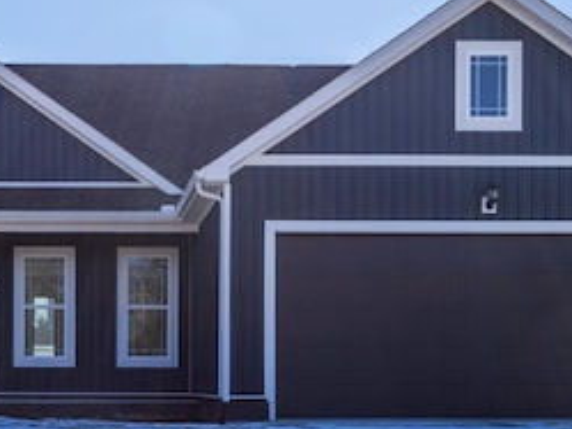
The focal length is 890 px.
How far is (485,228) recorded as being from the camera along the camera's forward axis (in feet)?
38.0

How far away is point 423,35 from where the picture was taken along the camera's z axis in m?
11.7

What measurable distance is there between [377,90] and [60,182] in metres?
5.08

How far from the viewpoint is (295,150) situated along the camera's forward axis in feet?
37.1

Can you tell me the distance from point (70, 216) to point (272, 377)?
12.0 feet

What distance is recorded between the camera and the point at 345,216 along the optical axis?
446 inches

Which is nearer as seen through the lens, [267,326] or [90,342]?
[267,326]

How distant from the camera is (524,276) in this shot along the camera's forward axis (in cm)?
1161

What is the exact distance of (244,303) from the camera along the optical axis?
1094 cm

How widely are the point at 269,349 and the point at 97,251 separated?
3668 millimetres

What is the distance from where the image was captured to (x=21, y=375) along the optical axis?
42.3 ft

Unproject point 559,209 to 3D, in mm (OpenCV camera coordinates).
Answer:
(3407, -26, 11745)

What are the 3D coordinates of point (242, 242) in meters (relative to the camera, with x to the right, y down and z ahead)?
(-0.55, 0.35, 11.04)

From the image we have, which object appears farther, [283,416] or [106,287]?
[106,287]

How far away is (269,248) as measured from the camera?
36.4 ft

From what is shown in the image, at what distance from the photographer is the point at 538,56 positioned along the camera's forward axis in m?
12.0

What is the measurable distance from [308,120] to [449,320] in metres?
3.06

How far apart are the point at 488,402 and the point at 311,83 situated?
309 inches

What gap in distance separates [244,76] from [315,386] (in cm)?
794

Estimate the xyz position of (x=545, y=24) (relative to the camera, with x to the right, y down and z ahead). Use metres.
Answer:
(3.21, -2.35, 11.93)
